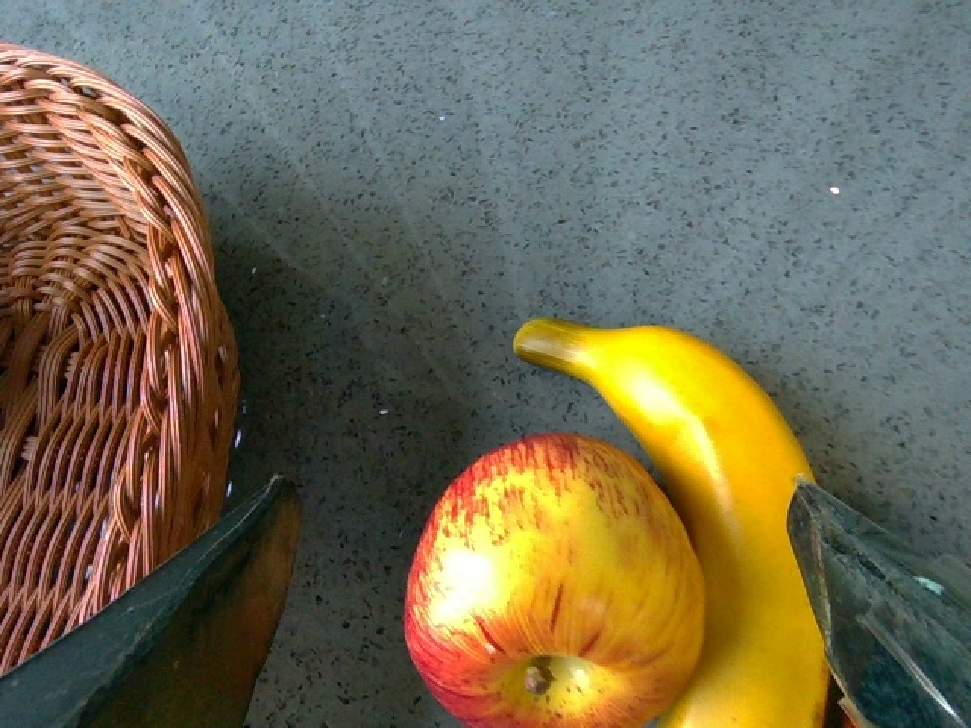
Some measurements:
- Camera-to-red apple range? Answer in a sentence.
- The camera depth at the red apple is 12.3 cm.
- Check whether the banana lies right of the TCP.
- Yes.
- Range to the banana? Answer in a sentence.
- Along the camera's viewing axis, the banana is 16.5 cm out.
